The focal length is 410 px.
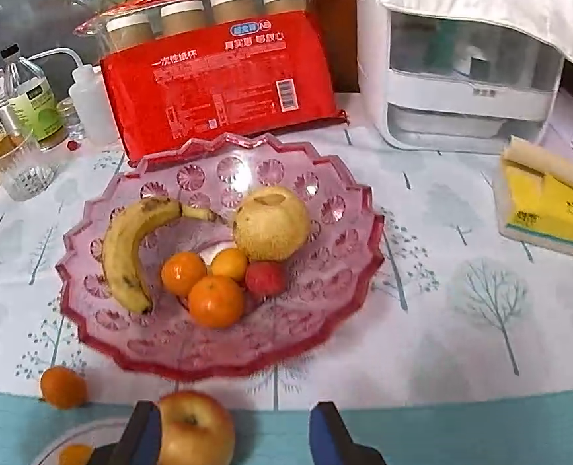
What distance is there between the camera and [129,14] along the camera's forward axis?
0.429m

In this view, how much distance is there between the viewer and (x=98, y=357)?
12.64 inches

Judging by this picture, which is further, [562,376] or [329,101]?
[329,101]

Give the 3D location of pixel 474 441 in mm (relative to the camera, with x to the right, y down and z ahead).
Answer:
(152, 152, 257)

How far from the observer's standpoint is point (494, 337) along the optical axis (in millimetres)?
320

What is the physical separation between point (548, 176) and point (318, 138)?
298 mm

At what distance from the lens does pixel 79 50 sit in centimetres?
59.6

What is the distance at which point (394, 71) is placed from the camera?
16.74 inches

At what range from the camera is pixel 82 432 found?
0.886 ft

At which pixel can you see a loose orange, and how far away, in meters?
(63, 385), 0.267 meters

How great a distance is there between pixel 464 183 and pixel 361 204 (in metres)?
0.200

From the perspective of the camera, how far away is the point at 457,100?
17.01 inches

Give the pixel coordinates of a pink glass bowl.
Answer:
(318, 327)

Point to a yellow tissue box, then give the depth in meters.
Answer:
(553,211), 0.361 meters

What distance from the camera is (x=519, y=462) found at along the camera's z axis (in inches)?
9.45

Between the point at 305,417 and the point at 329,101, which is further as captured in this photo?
the point at 329,101

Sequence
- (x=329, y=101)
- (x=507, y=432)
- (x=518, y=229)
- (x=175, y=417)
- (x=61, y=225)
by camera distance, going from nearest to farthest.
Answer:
(x=175, y=417)
(x=507, y=432)
(x=518, y=229)
(x=61, y=225)
(x=329, y=101)

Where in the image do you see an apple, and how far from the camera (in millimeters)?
[197, 435], 219 millimeters

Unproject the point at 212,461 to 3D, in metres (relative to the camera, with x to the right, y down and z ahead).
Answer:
(-0.044, 0.141, 0.218)

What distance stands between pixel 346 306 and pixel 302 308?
5.8 cm

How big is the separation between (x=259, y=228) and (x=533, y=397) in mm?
276
